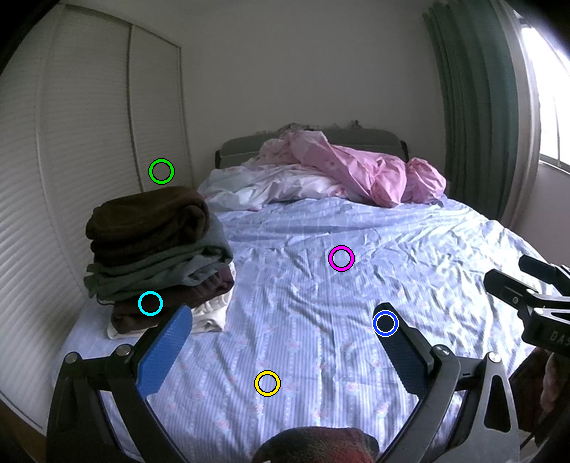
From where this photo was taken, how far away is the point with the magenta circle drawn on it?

about 62.2 centimeters

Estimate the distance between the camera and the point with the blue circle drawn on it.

about 9.4 centimeters

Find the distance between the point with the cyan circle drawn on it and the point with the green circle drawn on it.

about 177.4 centimeters

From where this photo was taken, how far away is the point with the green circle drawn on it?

about 174.3 centimeters

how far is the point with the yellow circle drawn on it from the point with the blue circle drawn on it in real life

about 31.7 centimeters

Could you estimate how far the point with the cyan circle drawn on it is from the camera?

about 39.2 centimeters

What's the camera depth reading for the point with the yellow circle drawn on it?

about 32.3 centimeters

